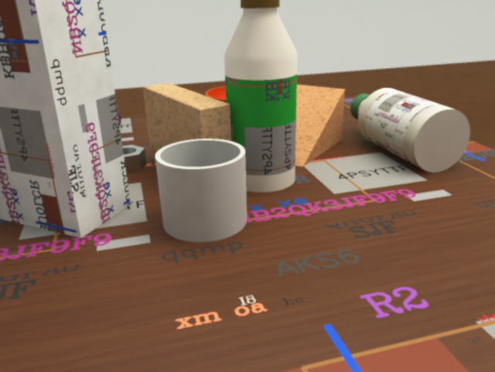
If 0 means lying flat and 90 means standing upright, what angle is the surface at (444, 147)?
90 degrees
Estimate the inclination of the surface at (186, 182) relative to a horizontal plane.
90 degrees
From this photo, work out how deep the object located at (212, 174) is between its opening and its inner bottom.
2.0 in
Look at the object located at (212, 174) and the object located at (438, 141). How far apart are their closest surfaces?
6.3 in
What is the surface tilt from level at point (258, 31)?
62 degrees
